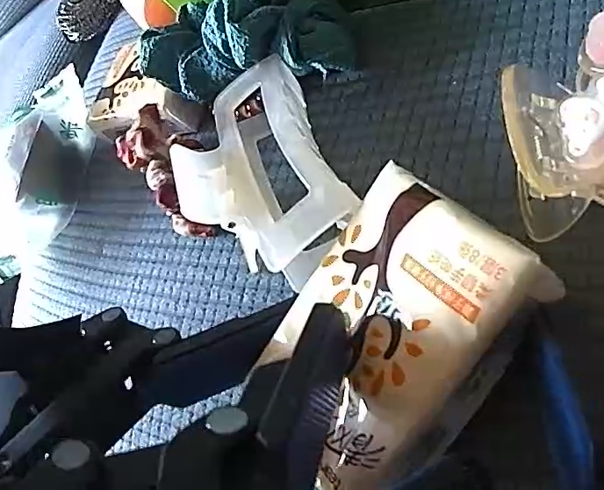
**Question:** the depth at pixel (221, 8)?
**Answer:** Approximately 187 millimeters.

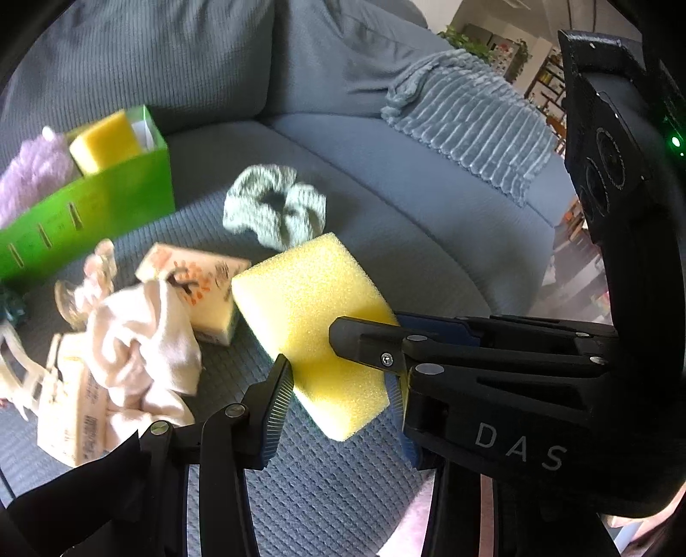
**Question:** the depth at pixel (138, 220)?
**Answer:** Approximately 175 millimeters.

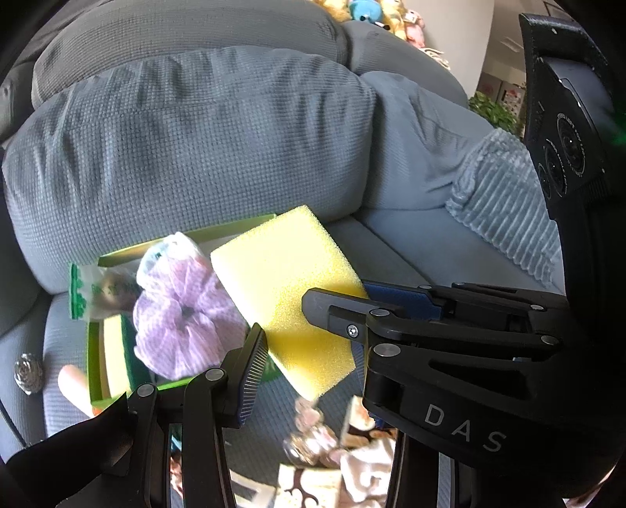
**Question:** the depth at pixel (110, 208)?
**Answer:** Approximately 210 millimeters.

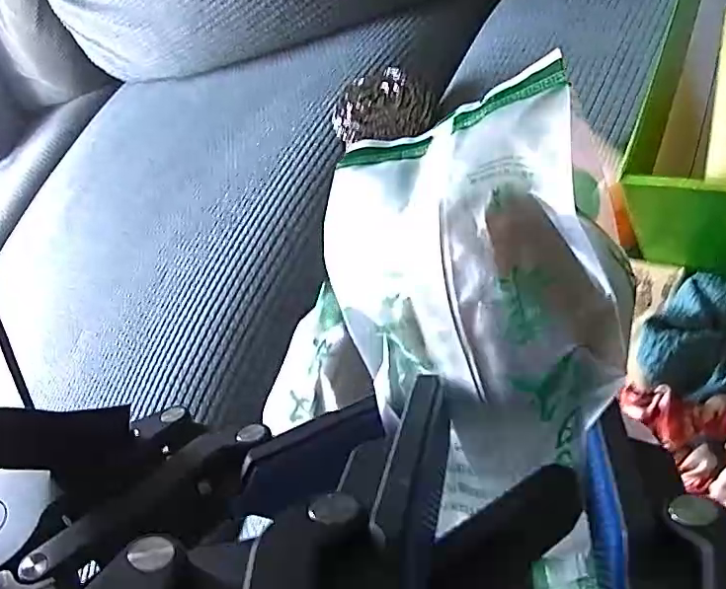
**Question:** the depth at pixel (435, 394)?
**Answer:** Approximately 111 millimeters.

